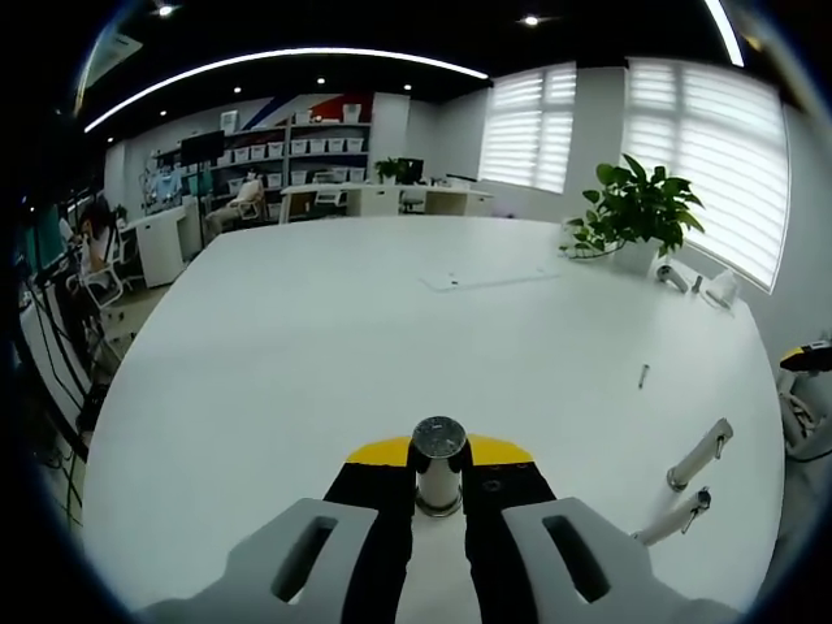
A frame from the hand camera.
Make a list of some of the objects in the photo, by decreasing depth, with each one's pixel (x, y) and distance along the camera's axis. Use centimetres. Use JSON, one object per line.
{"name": "white storage bin", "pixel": [354, 144], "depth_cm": 415.3}
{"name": "white storage bin", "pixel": [334, 144], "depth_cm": 400.1}
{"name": "white storage bin", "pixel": [316, 146], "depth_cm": 386.5}
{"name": "white storage bin", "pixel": [274, 180], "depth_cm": 383.8}
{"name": "white storage bin", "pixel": [351, 112], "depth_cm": 382.8}
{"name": "white storage bin", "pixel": [258, 152], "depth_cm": 345.7}
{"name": "green potted plant", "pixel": [389, 170], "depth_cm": 293.5}
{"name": "white window blind", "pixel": [528, 125], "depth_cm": 279.5}
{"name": "green potted plant", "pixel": [636, 216], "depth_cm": 58.7}

